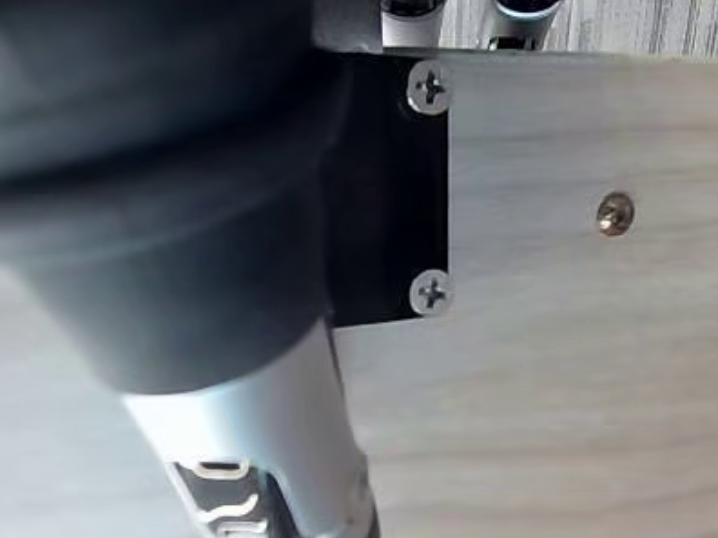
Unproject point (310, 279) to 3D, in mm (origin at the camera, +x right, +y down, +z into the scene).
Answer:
(-5, 1, 61)

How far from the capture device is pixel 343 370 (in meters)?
0.105

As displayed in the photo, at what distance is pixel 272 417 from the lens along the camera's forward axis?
0.062 meters

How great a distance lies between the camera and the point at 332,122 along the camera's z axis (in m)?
0.058

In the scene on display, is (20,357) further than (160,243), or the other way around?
(20,357)

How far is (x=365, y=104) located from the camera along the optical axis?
9.2cm

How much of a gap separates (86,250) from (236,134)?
0.017 m

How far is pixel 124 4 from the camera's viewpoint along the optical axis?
0.132ft

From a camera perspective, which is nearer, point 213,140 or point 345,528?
point 213,140

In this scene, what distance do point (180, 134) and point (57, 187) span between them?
0.037 feet

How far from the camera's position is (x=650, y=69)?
12.1 centimetres

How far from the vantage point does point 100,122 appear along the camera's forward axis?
0.143 ft

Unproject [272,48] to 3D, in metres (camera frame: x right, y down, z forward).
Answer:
(-0.007, -0.018, 0.047)

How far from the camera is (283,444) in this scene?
2.53 inches

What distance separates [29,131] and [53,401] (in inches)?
2.36

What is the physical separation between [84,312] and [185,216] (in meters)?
0.018

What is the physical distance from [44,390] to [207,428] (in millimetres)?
43

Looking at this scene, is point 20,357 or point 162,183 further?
point 20,357

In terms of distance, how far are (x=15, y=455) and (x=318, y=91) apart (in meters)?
0.079

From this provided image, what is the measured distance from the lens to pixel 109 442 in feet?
0.298

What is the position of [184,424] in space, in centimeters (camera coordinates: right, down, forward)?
(-2.0, 1.8, 6.1)
